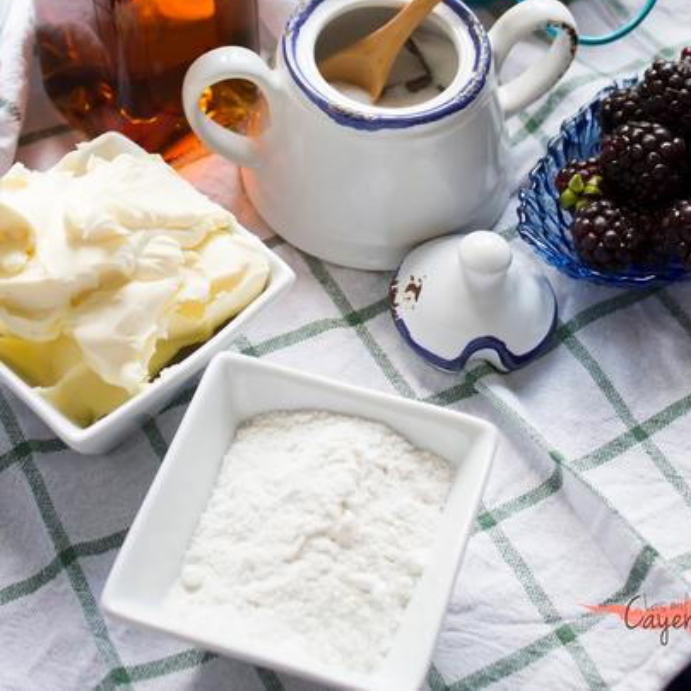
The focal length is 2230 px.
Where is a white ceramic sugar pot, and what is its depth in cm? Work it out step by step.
Position in the image: (385, 142)
Opposite edges: (218, 153), (566, 67)
Apparent size = sqrt((566 - 218)**2 + (153 - 67)**2) = 358 px
Real size ~ 12.7 cm
Distance = focal length * real size / apparent size = 2230 * 12.7 / 358 = 79.1 cm
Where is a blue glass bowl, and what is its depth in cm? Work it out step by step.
Position in the image: (558, 221)
Opposite edges: (541, 159), (655, 284)
Apparent size = sqrt((655 - 541)**2 + (284 - 159)**2) = 169 px
Real size ~ 6.1 cm
Distance = focal length * real size / apparent size = 2230 * 6.1 / 169 = 80.5 cm
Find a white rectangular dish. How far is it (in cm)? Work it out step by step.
Position in the image: (197, 481)
Opposite edges: (135, 519), (478, 505)
Apparent size = sqrt((478 - 135)**2 + (519 - 505)**2) = 343 px
Real size ~ 10.7 cm
Distance = focal length * real size / apparent size = 2230 * 10.7 / 343 = 69.6 cm
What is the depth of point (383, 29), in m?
0.79
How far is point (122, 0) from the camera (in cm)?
77.2
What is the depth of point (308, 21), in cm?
79.7
